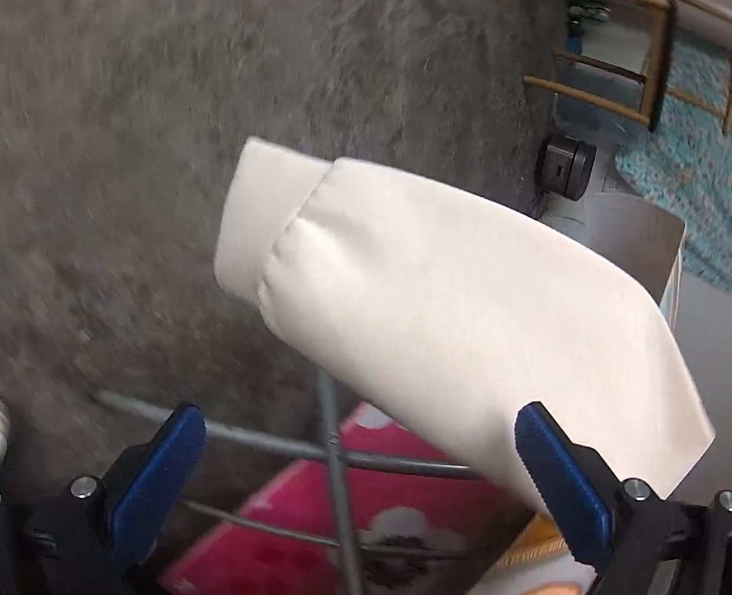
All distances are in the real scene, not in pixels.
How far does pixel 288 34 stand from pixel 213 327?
0.37 meters

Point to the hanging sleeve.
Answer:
(418,293)

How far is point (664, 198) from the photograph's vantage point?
133.3 cm

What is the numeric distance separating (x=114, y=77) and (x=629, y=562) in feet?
1.34

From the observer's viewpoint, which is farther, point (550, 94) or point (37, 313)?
point (550, 94)

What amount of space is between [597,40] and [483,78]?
0.97 m

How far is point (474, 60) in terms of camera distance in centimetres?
65.0

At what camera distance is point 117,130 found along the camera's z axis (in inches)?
10.63

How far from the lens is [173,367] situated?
438 mm

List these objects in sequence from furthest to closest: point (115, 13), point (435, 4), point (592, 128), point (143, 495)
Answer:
point (592, 128)
point (435, 4)
point (115, 13)
point (143, 495)

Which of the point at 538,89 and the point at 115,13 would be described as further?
the point at 538,89

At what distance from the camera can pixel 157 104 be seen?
0.29 meters

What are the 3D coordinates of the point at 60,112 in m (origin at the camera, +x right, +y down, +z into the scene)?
(-0.251, -0.155, 0.214)

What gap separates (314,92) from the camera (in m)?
0.42

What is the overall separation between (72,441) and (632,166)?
201.1 centimetres

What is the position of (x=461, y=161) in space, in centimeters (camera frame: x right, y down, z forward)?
(20.8, -29.5, 78.2)

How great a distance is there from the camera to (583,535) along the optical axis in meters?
0.06

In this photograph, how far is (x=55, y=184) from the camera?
24.0 cm
